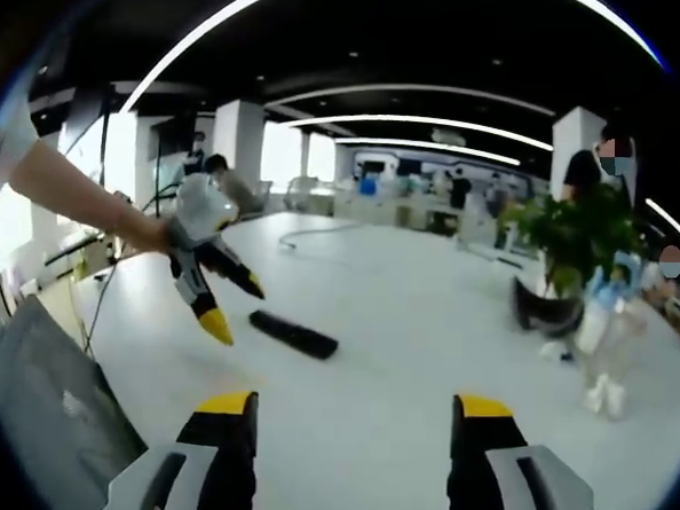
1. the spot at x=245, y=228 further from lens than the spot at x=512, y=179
nope
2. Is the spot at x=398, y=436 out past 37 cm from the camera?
nope
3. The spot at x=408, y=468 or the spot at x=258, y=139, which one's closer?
The spot at x=408, y=468, it seems.
